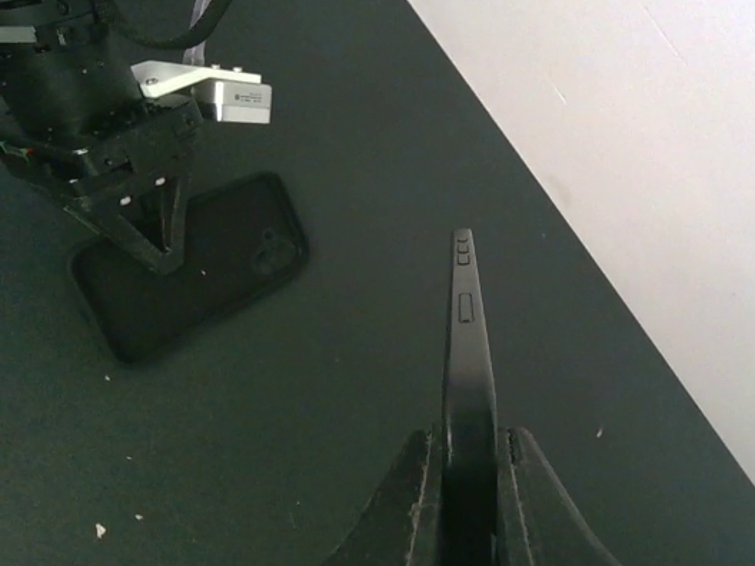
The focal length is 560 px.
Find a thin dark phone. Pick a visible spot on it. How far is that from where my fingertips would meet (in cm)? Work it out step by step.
Where the fingertips would meet: pixel (468, 457), depth: about 9.6 cm
Thin dark phone: pixel (246, 250), depth: about 39.2 cm
Ahead = object depth - fingertip depth = 39.2 - 9.6 = 29.6 cm
Right of the fingertips: about -14.7 cm
Down from the fingertips: about -4.2 cm
Straight-line distance = sqrt(ahead^2 + right^2 + down^2) = sqrt(29.6^2 + (-14.7)^2 + (-4.2)^2) = 33.3 cm
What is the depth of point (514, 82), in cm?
57.1
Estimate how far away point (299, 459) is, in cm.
35.7
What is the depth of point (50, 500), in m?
0.283
